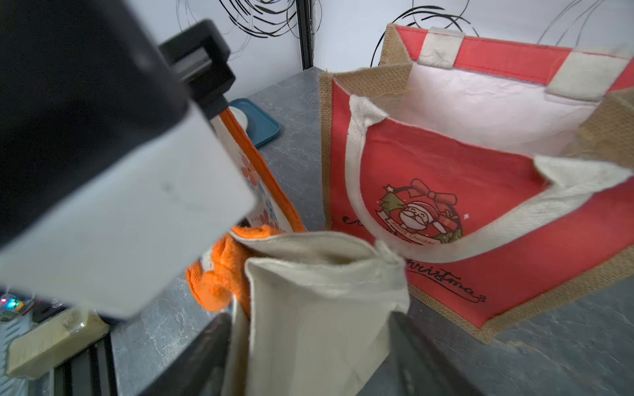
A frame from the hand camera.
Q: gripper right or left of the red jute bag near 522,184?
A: left
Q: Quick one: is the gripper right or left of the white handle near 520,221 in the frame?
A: left
